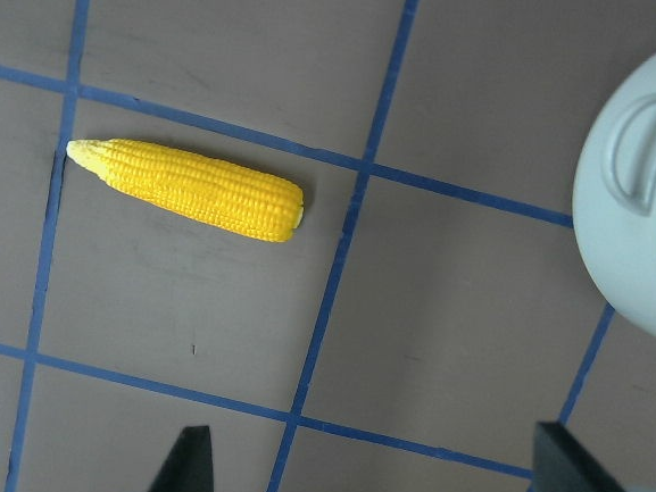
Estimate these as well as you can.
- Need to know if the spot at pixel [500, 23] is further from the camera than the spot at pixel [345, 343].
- no
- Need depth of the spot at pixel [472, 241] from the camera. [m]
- 0.443 metres
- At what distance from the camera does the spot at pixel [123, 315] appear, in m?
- 0.457 metres
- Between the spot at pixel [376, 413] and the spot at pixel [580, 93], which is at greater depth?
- the spot at pixel [376, 413]
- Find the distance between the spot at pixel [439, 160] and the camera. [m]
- 0.427 metres
